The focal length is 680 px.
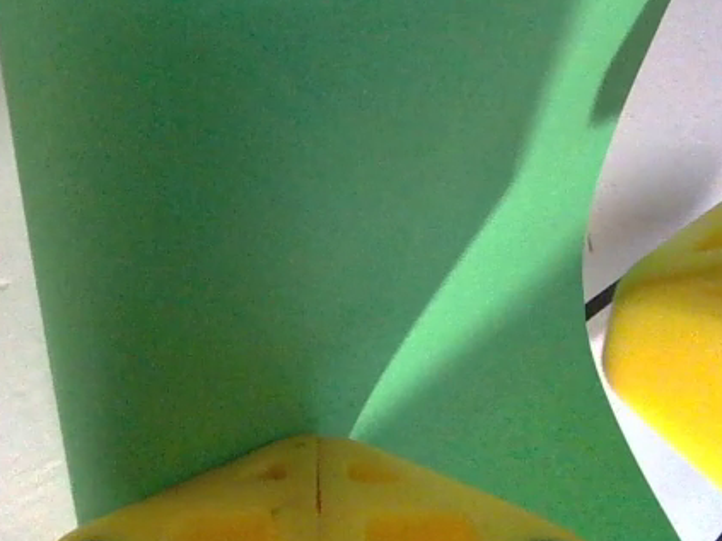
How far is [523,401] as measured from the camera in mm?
125

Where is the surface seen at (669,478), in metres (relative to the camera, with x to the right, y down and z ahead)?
(0.076, 0.051, 0.177)

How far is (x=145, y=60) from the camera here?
2.62 inches

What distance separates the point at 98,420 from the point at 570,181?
88 mm

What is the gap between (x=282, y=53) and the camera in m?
0.077

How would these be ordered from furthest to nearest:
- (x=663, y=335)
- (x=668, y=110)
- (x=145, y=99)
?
1. (x=668, y=110)
2. (x=663, y=335)
3. (x=145, y=99)

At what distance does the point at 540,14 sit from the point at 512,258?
3.9cm

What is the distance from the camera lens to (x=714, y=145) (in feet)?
0.518

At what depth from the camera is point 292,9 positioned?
0.251ft

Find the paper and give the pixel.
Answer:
(270, 120)

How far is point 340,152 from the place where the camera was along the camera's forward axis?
0.086 meters

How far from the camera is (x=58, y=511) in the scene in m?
0.074

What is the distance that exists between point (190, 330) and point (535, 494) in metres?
0.080

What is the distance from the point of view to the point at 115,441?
7.5 cm

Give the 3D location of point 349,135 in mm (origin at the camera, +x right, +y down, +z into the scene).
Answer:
(-2, -17, 87)

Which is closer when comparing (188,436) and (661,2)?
(188,436)

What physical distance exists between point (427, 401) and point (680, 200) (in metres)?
0.081

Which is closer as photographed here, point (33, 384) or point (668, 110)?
point (33, 384)
